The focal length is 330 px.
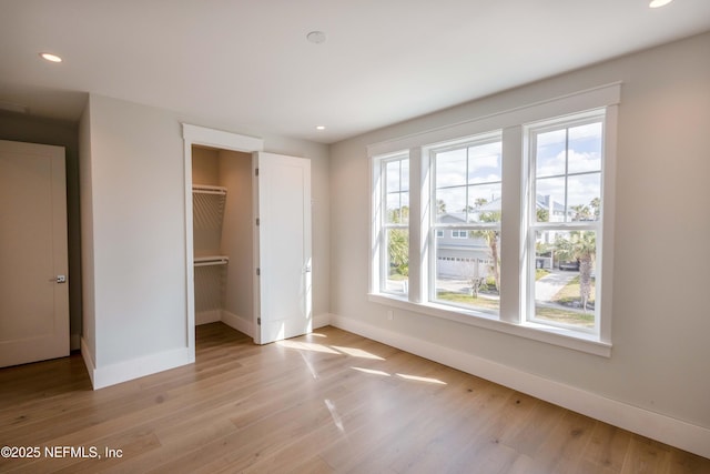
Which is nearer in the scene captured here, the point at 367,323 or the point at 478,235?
the point at 478,235

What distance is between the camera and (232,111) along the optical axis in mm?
3441

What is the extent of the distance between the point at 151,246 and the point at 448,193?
10.3ft

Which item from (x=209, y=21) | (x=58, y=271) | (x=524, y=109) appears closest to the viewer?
(x=209, y=21)

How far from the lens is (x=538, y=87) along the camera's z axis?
274 cm

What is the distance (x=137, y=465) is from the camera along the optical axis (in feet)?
6.56

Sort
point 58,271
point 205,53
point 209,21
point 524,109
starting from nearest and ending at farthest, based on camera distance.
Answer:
point 209,21, point 205,53, point 524,109, point 58,271

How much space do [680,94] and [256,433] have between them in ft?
12.0

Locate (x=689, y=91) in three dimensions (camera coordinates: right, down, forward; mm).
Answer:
(2157, -937, 2113)

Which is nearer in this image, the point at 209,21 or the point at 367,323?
the point at 209,21

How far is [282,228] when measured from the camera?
4.21 m

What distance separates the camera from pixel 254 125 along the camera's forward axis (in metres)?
3.95

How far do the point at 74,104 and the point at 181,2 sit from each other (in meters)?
2.30

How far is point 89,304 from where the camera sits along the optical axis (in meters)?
3.27

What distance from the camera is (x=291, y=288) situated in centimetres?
433

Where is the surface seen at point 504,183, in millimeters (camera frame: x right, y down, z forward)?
(1363, -486, 2992)

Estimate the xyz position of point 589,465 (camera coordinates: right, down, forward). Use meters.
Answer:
(1.43, 1.39, 1.99)

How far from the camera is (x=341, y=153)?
15.2 feet

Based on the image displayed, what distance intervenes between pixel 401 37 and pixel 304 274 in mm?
3138

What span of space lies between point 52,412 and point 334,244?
3.29m

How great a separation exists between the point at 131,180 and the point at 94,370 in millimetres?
1767

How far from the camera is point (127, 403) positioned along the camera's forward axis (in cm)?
271

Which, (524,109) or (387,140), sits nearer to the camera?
(524,109)
